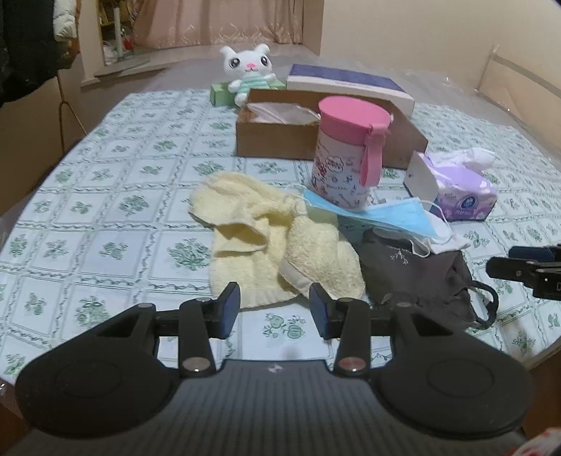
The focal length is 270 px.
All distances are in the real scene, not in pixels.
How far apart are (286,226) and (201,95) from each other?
572 mm

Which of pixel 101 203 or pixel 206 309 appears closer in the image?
pixel 206 309

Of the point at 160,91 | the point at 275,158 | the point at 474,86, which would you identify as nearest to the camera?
the point at 275,158

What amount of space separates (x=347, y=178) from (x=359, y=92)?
1.446 feet

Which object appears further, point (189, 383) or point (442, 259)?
point (442, 259)

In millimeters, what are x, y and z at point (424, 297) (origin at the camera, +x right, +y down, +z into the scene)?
(135, 66, 217)

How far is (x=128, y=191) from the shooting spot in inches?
14.22

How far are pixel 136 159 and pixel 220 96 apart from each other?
295 mm

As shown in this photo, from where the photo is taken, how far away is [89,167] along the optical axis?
15.80 inches

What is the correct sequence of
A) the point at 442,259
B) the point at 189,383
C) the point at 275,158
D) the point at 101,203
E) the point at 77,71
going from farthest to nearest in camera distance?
1. the point at 77,71
2. the point at 275,158
3. the point at 101,203
4. the point at 442,259
5. the point at 189,383

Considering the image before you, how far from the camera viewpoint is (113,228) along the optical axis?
0.306 meters

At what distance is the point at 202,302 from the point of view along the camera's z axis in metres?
0.096

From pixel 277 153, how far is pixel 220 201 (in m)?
0.149

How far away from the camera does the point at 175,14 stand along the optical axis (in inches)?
58.44

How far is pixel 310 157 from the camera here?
439 millimetres

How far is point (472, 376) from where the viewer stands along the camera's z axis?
44 mm

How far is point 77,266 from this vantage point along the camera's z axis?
257mm

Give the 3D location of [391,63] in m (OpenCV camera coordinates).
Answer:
(0.680, -0.989, 1.279)

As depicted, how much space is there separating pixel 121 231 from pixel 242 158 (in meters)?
0.231

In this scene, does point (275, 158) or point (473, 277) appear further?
point (275, 158)

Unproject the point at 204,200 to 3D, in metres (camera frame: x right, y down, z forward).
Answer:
(-0.100, -0.036, 0.336)

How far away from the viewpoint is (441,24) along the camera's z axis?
1.052 m

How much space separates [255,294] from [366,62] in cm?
145.5
